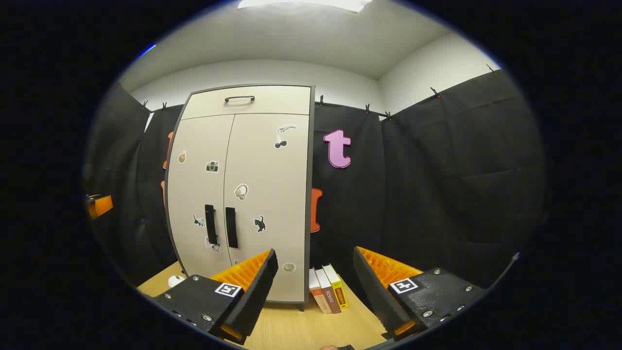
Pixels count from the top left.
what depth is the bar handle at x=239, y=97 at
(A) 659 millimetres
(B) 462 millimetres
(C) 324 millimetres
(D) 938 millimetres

B

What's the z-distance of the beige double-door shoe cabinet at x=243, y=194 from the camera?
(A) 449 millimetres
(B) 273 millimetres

A

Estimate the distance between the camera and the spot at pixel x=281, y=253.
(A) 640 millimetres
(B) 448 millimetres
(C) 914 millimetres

B

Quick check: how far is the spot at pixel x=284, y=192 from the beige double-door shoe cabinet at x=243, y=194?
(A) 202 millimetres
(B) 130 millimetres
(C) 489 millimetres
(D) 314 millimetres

B

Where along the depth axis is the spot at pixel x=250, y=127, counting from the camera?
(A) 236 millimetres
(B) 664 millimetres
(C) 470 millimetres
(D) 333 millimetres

C

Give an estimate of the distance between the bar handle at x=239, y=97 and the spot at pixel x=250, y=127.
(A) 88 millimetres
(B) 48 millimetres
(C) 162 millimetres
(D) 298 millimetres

C

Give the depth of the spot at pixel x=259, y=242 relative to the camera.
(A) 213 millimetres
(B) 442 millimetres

B

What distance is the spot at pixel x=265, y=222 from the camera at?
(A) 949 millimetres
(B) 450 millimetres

B

